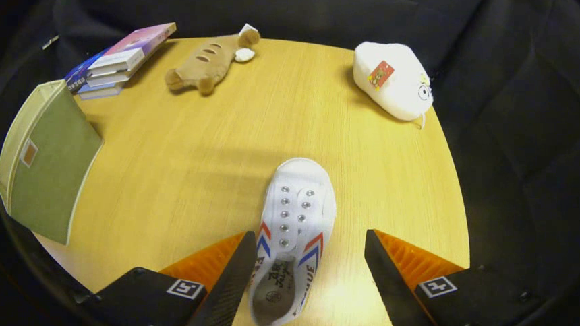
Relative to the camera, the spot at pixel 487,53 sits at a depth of 39.0 cm.
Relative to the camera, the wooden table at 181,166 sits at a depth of 31.4 cm.
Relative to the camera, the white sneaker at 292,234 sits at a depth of 22.2 cm.
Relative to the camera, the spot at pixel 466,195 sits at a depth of 55.7 cm.
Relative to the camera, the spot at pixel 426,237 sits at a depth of 25.9 cm.
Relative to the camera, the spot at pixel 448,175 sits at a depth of 31.8 cm.
